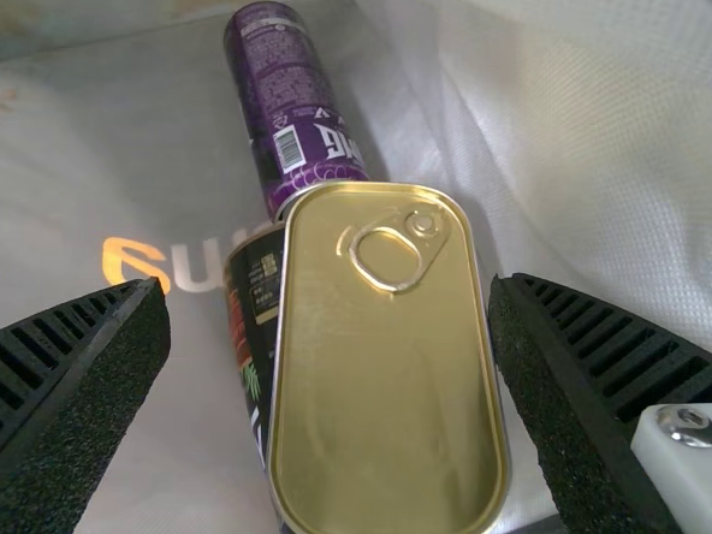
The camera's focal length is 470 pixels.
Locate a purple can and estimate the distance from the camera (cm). 294,102, 26.0 centimeters
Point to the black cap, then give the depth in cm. I can't tell, because I don't see any black cap.
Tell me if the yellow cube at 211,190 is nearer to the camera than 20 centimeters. The camera can't see the yellow cube from here.
